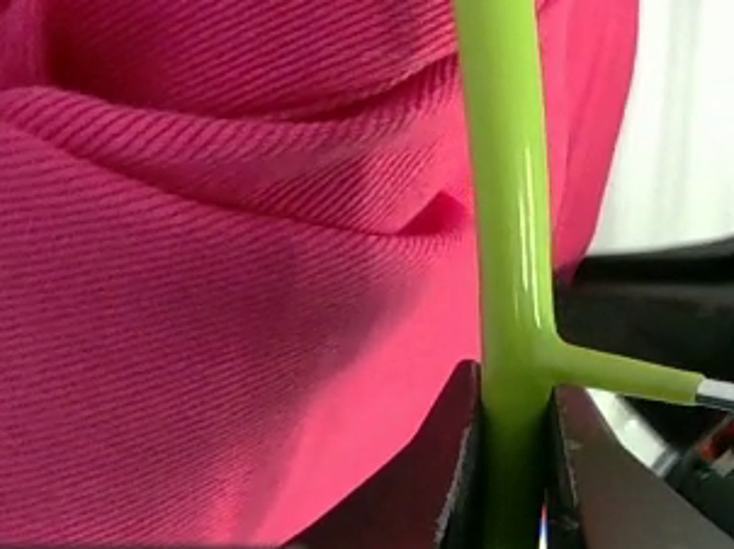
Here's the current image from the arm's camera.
In the real scene, the trousers located at (113, 207) and pixel (630, 542) are separated by 9.1 cm, point to point.
Depth-wise, of the trousers located at (113, 207) and pixel (640, 183), the nearer is the trousers located at (113, 207).
The distance from pixel (380, 163) to pixel (52, 329) is 5.4 cm.
With pixel (52, 329) set to zero depth, pixel (645, 110) sits at 29.4 cm.
In camera coordinates, pixel (380, 163) has a depth of 15.7 cm.
Measured point to point, pixel (640, 183) and pixel (66, 533) are 35.7 cm apart.
